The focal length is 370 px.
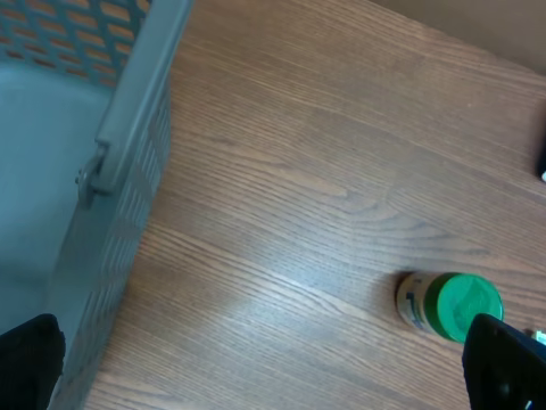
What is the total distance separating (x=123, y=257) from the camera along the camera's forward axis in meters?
0.317

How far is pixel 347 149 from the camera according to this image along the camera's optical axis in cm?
45.8

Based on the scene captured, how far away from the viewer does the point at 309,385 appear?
0.407 metres

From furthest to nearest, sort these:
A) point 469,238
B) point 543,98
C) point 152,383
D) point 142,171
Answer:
point 543,98, point 469,238, point 152,383, point 142,171

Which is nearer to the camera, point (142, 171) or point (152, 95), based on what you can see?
point (152, 95)

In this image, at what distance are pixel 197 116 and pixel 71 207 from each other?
177 millimetres

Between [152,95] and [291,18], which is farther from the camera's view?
[291,18]

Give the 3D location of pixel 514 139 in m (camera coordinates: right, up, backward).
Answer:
(0.308, 0.084, -0.493)

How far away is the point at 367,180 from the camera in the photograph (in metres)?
0.455

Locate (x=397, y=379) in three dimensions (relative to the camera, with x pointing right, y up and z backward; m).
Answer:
(0.138, -0.195, -0.422)

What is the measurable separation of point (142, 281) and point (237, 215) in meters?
0.128

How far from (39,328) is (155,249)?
336 mm

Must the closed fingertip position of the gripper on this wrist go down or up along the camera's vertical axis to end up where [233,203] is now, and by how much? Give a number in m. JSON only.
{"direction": "up", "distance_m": 0.036}

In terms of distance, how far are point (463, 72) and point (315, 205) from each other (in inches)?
10.64

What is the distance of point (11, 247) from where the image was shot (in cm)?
37.2

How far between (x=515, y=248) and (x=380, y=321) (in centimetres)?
19.3

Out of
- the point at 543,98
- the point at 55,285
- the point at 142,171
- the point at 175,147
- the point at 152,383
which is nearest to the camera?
the point at 55,285

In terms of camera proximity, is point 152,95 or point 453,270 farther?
point 453,270

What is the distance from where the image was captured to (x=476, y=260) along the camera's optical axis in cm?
45.8

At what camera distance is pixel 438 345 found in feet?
1.421

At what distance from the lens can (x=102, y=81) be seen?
0.394m

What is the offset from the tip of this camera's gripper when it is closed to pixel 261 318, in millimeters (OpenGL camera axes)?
(-6, -92, -316)

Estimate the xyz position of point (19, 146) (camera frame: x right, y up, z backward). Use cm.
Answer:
(-28.3, 6.6, -39.0)

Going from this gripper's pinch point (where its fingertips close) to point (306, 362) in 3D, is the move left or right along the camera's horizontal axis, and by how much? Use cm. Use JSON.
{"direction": "right", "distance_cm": 4.5}

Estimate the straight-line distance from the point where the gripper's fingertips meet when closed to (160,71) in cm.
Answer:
11.4

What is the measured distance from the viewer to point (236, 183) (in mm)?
431
